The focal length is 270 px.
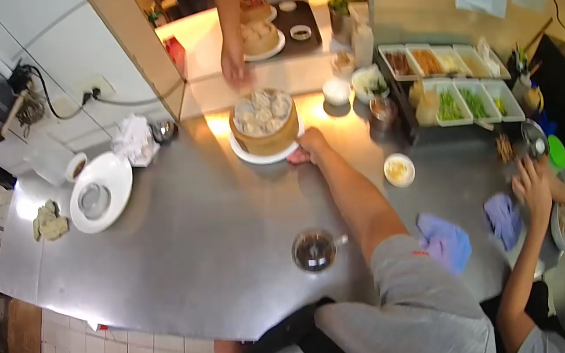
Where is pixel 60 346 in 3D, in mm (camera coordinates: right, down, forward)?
(-1665, 1326, 1223)

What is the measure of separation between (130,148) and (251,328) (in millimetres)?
573

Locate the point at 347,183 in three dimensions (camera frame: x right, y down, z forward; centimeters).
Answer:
(11.1, 1.2, 44.9)

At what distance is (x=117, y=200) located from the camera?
0.63m

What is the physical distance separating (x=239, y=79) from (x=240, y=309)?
0.58m

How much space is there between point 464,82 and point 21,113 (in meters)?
1.29

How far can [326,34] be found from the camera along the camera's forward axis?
882mm

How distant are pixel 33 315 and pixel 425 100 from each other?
111.46 inches

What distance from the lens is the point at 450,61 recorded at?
0.64m

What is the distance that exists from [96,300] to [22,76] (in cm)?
66.2

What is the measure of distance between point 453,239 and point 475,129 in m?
0.35

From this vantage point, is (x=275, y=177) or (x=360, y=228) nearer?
(x=360, y=228)

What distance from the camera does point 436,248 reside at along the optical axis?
0.47 meters

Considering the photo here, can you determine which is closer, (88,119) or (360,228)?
(360,228)

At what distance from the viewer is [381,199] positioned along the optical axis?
405mm

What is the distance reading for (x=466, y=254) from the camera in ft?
1.49

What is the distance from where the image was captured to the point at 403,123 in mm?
650

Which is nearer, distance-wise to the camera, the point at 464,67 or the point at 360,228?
the point at 360,228

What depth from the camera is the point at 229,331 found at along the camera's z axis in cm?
51.8

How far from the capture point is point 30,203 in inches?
29.65

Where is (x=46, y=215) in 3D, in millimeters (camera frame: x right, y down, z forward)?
(-818, 131, 667)
